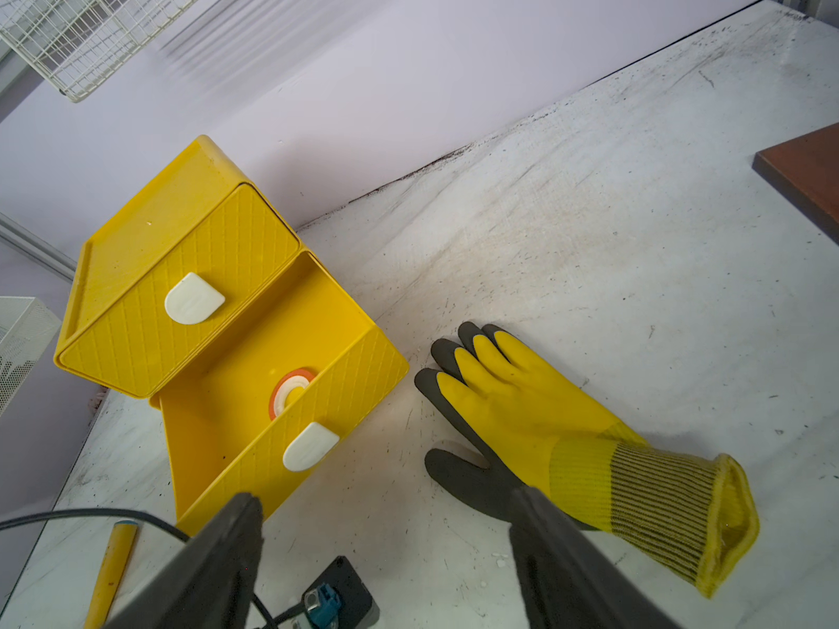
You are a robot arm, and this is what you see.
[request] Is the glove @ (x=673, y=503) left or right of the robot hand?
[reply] Right.
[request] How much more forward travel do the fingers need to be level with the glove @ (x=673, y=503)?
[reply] 6.6 centimeters.
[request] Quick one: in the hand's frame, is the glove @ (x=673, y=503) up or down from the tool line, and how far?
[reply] 8.7 centimeters down.
